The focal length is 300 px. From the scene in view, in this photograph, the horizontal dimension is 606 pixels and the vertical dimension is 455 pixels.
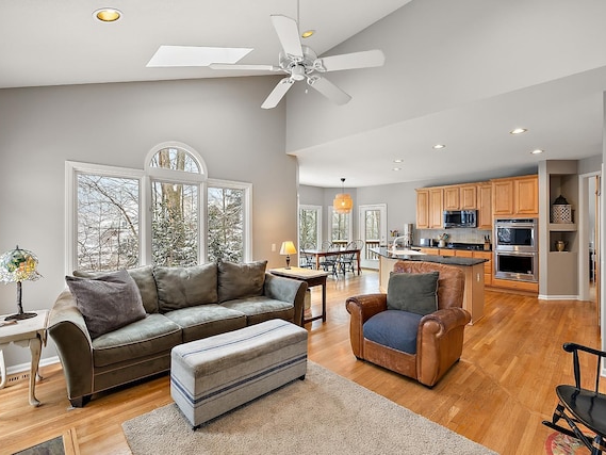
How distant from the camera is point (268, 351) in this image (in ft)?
7.95

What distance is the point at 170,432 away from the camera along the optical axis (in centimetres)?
207

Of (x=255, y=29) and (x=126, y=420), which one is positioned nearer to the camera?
(x=126, y=420)

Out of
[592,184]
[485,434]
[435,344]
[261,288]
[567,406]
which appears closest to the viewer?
[567,406]

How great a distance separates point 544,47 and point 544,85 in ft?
0.97

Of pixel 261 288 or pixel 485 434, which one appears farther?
pixel 261 288

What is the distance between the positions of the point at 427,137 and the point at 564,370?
297 cm

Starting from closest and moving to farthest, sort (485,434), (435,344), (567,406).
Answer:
(567,406)
(485,434)
(435,344)

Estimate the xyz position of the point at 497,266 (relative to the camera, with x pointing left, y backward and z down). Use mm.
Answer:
(-4019, -6102, 810)

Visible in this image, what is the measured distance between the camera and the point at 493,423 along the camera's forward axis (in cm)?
208

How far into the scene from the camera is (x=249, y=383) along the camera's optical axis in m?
2.32

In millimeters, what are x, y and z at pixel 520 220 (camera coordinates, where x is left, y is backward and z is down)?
(-4235, -5755, -147)

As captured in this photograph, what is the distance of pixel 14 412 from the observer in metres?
2.34

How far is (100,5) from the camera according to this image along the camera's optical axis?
206 cm

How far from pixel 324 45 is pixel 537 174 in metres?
4.82

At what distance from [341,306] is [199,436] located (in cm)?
337

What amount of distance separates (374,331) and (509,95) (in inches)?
98.6

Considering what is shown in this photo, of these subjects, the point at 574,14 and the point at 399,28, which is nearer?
the point at 574,14

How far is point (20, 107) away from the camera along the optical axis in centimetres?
293

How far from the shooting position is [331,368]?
2935mm

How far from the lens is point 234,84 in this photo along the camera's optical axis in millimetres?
4422

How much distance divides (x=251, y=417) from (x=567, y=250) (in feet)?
20.9

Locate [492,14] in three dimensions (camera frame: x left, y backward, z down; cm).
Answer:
(-174, -272, -196)
